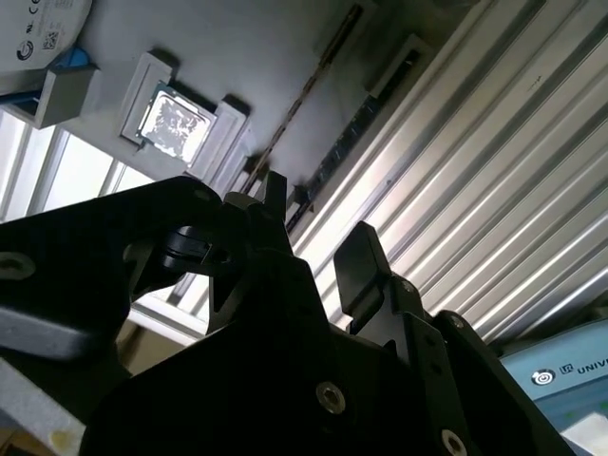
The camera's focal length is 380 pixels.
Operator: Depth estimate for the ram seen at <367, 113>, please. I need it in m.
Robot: 0.218 metres.
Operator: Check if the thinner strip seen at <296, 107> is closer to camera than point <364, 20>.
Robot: No.
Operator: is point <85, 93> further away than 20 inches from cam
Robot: No.
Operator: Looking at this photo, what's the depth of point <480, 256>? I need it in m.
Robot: 0.279 metres.
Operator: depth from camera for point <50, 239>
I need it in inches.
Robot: 2.8 inches.
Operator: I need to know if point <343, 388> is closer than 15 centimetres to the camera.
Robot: Yes.
